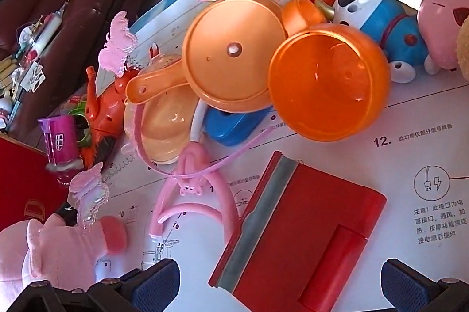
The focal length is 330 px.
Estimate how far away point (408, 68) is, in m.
0.186
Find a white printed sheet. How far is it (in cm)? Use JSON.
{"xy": [428, 144], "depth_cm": 18.6}
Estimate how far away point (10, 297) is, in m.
0.236
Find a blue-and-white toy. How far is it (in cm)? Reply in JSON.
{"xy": [389, 25], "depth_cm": 18.4}
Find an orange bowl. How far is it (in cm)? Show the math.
Position in the image: (329, 82)
Edges: (303, 30), (355, 134)
Apparent span = sqrt((355 - 303)**2 + (134 - 30)**2) = 116 px
Real span ~ 6.4 cm
Distance from the camera = focal length * real span / apparent span = 330 * 6.4 / 116 = 18.2 cm
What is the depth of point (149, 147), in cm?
26.3
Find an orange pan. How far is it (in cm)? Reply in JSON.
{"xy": [234, 51], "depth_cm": 21.5}
